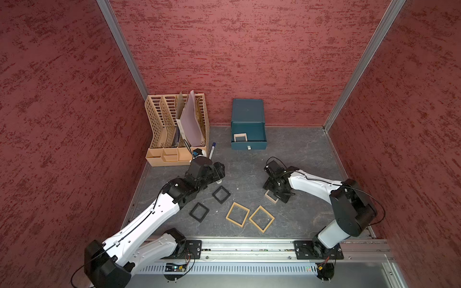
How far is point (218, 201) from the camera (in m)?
0.90
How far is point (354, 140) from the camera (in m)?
0.99
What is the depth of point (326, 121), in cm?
122.9
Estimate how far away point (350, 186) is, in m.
0.48
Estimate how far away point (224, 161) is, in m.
1.07
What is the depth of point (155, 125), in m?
1.10
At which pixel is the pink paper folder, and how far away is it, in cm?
(190, 119), 85.4 cm
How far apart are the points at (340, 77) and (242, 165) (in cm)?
75.0
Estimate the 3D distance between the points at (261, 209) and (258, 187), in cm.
12.3
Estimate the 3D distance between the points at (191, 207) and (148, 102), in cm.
64.0
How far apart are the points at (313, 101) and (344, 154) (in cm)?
38.1
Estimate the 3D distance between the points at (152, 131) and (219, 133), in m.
0.42
